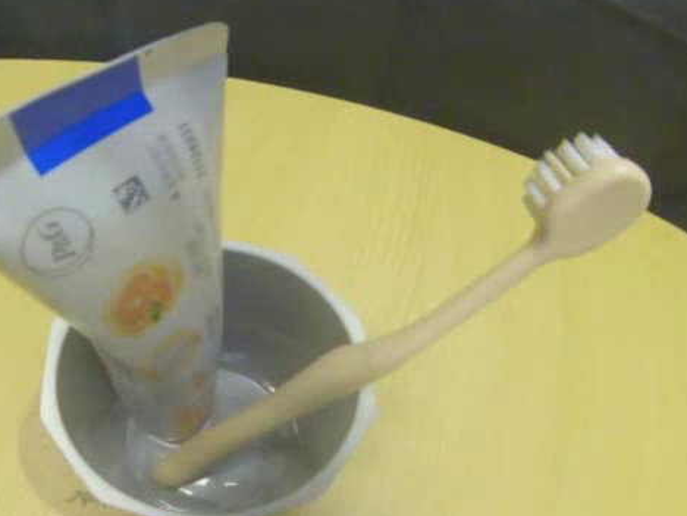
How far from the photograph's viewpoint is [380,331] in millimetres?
261

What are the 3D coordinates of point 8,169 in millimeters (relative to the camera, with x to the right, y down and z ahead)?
(-41, -14, 48)

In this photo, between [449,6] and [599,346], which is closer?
[599,346]

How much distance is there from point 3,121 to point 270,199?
0.900 ft

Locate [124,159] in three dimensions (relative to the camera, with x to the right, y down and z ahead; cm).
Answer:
(-3.0, -1.7, 6.1)

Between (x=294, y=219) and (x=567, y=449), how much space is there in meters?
0.23

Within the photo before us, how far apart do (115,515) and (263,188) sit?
9.82 inches

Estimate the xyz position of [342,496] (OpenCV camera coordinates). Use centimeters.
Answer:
(0.6, 12.2, 19.3)

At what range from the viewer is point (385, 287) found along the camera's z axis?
28.4 centimetres

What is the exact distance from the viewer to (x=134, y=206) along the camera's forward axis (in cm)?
6.5

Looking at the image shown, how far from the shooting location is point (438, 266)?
0.995ft

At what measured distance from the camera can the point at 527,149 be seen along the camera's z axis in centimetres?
45.0

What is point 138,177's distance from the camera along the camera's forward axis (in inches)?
2.54

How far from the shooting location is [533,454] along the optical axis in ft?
0.73

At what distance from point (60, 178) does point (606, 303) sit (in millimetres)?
353

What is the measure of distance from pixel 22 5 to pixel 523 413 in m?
0.75

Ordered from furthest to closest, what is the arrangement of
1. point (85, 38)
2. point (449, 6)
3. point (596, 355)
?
point (85, 38) → point (449, 6) → point (596, 355)

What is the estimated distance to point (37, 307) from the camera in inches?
8.85

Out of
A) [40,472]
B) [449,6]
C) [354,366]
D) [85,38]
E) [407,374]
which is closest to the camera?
[354,366]

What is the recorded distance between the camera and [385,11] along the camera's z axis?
1.317 ft

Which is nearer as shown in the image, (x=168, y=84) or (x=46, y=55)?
(x=168, y=84)

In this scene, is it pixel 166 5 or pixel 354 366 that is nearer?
pixel 354 366

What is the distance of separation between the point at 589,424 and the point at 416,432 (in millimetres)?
116
